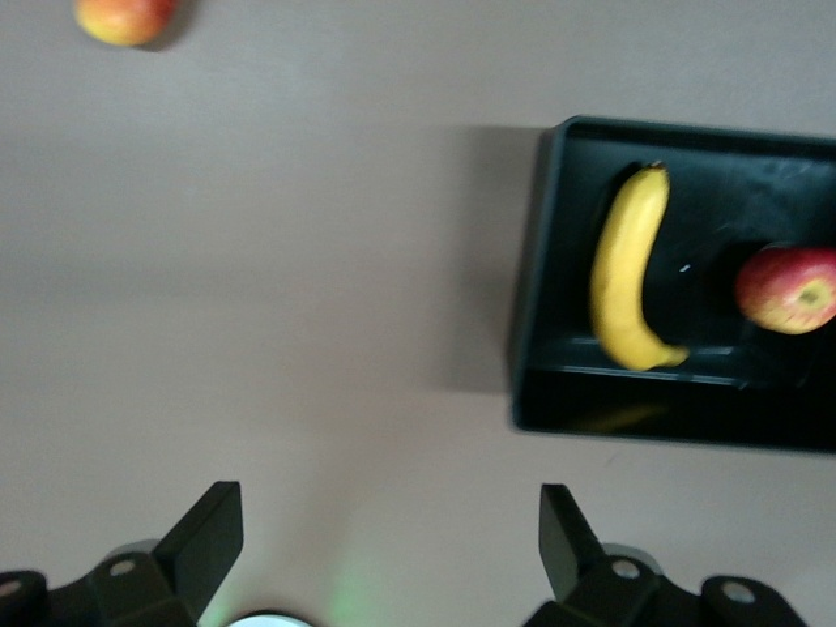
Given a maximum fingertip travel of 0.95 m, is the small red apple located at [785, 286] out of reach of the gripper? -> nope
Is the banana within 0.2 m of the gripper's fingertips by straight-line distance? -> nope
